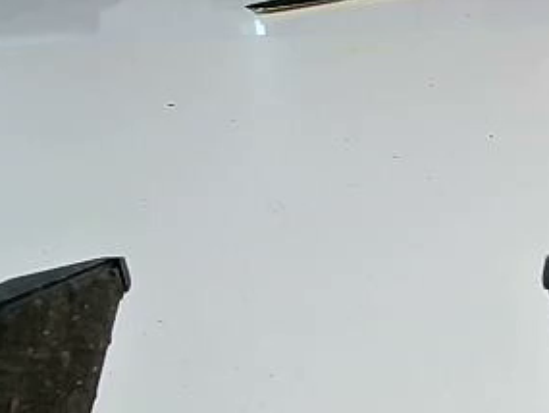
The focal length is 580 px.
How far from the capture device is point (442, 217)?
0.925 ft

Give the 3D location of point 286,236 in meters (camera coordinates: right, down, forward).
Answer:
(0.006, 0.014, 0.277)

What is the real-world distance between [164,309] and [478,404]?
0.125m

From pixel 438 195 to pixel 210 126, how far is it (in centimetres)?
16.5

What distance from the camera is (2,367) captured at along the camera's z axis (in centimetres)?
6.8

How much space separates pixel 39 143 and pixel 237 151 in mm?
129

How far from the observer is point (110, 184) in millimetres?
333

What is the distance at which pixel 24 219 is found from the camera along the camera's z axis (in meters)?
0.307

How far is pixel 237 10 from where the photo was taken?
64.0cm

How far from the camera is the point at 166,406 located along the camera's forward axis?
19.4cm

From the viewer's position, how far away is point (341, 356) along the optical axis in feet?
0.682

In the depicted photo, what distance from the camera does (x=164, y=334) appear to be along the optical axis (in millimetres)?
224

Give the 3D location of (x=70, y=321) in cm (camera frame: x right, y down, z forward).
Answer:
(-2.8, 1.6, 8.3)

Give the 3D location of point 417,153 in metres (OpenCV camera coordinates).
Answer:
(0.084, -0.031, 0.340)

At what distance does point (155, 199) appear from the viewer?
1.032 ft

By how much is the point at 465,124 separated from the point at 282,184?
130 millimetres

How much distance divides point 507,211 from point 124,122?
0.256m
